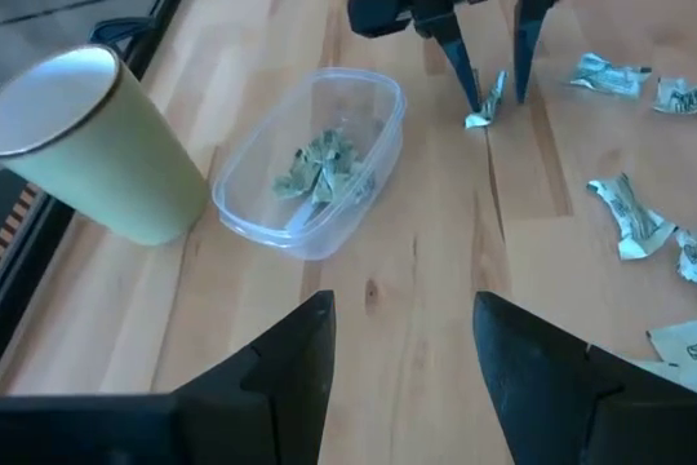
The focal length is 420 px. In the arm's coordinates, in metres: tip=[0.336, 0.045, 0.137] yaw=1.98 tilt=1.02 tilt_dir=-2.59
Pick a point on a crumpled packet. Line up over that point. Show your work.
Crumpled packet: pixel (487, 106)
Going straight down, the gripper lands at: (447, 428)
Gap right in the image: about 0.058 m
Gap up in the image: about 0.214 m
Image right, in the arm's axes = (cos(yaw), sin(yaw)) = (cos(1.98), sin(1.98)) = (-0.398, 0.917)
Image up, in the arm's axes = (-sin(yaw), cos(yaw)) = (-0.917, -0.398)
Move = gap right * image right + gap up * image up = 0.058 * (-0.398, 0.917) + 0.214 * (-0.917, -0.398) = (-0.219, -0.032) m
New position = tip + move = (0.336, 0.045) + (-0.219, -0.032) = (0.117, 0.013) m
Distance to move = sqrt((-0.219)^2 + (-0.032)^2) = 0.221 m
Lined up to begin with (within 0.02 m)? 0.221 >= 0.02, so no
